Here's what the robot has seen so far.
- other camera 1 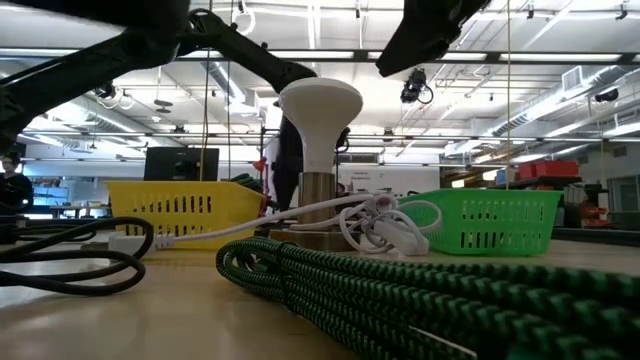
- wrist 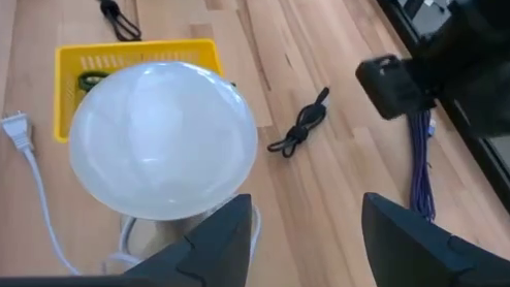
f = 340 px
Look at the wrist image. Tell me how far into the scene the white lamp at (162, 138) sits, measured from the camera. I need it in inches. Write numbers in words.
six inches
